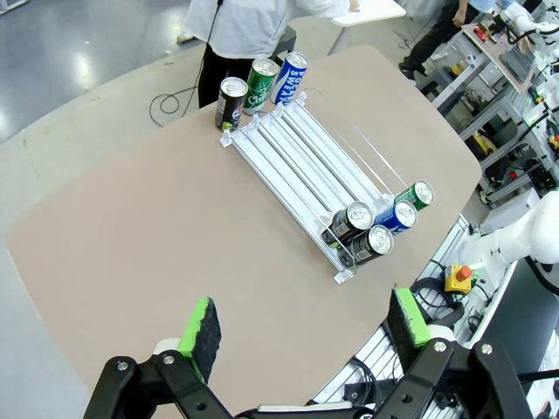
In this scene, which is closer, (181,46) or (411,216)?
(411,216)

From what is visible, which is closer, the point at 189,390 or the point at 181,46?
the point at 189,390

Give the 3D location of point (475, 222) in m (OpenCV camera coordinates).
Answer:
(1.517, 0.069, 2.116)

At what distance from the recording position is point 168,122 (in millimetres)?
1640

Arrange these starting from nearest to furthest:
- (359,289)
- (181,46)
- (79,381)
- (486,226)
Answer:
(359,289) → (79,381) → (181,46) → (486,226)

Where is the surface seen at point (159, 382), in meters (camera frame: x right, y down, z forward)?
(-0.047, 0.067, 0.106)

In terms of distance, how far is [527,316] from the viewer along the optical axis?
843 mm

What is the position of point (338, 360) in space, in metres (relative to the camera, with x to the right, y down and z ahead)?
(0.113, 0.280, 0.547)

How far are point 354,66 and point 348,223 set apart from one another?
1.955 feet

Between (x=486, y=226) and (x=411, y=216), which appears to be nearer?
(x=411, y=216)

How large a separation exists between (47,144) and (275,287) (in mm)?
1582

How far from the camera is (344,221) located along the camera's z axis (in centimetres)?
53.2

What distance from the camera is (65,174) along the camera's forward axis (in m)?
1.356

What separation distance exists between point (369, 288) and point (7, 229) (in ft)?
5.347

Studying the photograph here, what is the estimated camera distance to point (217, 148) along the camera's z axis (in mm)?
633

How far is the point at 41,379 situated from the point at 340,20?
1930mm

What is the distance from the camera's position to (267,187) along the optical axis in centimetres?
63.4

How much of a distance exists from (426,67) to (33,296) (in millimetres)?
3273

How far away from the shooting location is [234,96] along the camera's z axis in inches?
22.11

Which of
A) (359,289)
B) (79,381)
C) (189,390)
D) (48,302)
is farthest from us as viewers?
(79,381)

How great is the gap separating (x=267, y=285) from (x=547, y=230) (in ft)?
2.192

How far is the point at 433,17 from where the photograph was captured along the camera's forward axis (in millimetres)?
3088

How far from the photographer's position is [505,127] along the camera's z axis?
7.403 feet
